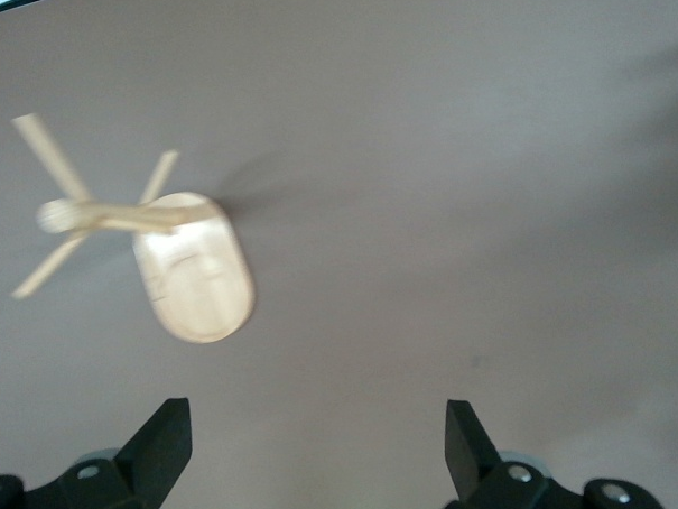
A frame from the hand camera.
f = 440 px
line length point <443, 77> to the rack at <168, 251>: 468 millimetres
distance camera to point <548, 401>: 681 millimetres
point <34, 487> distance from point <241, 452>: 309 millimetres
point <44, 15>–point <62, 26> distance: 26 millimetres
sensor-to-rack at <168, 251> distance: 619 millimetres
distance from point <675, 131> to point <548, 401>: 461 millimetres
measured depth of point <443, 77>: 631 millimetres
